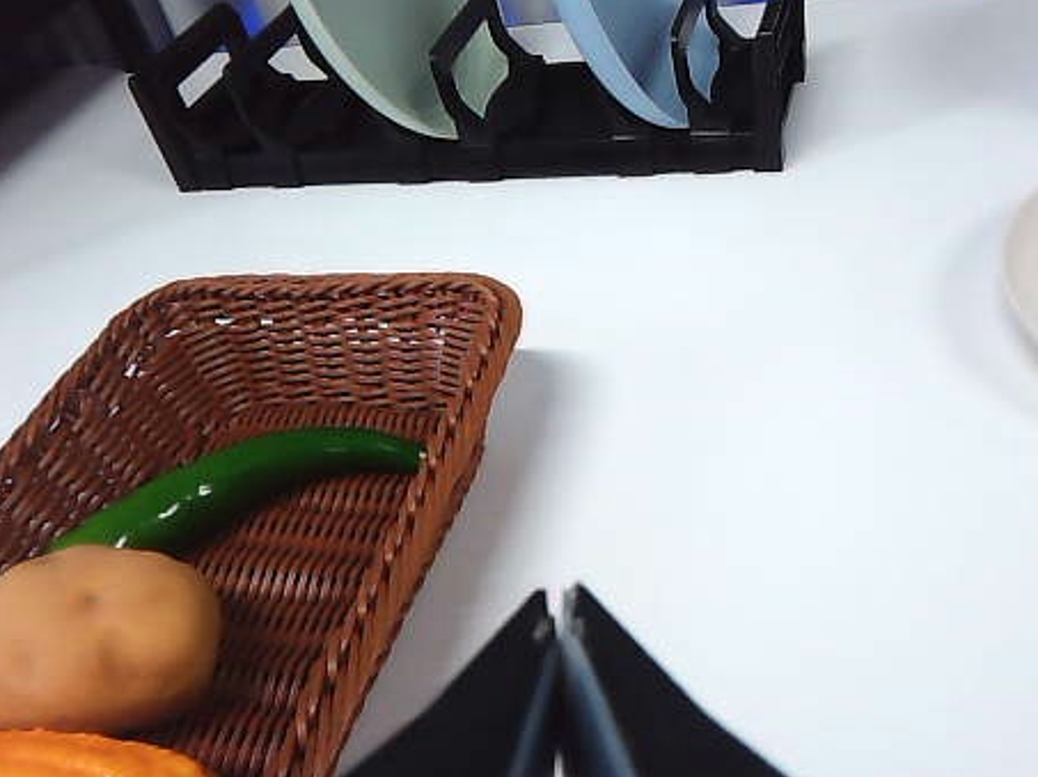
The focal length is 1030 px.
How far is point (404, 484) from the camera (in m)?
0.427
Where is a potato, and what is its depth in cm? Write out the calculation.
Position in the image: (92, 638)
Edges: (77, 729), (84, 545)
Size in the image = sqrt((84 - 77)**2 + (729 - 545)**2) = 184 px
Real size ~ 6.0 cm
Depth = focal length * real size / size in the image = 1030 * 6.0 / 184 = 33.6 cm
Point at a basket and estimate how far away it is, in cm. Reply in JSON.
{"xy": [209, 363], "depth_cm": 47.8}
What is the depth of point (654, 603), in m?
0.376
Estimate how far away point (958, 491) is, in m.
0.386
